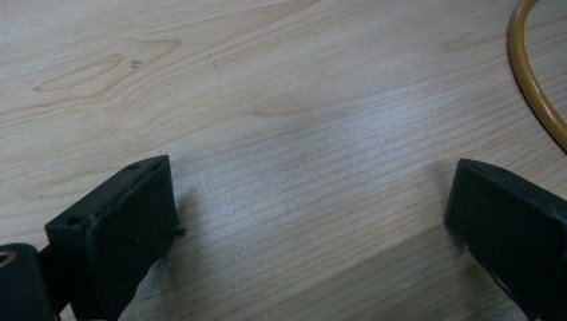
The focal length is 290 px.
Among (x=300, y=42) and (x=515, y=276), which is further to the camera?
(x=300, y=42)

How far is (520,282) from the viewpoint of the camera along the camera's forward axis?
0.234 ft

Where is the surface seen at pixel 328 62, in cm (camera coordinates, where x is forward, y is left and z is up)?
(15.7, -2.4, 5.3)

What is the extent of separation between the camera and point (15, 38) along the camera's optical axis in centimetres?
16.2

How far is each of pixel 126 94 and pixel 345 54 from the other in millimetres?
118

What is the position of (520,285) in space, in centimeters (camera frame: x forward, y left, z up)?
(7.1, -5.9, -3.1)

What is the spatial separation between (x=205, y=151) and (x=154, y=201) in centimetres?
5.9

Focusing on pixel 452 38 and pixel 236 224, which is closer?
pixel 236 224

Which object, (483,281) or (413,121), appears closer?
(483,281)

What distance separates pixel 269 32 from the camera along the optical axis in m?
0.165

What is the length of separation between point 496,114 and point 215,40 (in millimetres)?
153

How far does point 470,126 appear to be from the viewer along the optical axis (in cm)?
14.3

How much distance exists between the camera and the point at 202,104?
146 millimetres

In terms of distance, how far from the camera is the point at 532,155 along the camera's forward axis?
0.137m

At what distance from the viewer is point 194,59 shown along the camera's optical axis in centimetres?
15.7

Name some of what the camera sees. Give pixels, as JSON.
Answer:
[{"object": "ring", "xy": [531, 74]}]

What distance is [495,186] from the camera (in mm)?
76
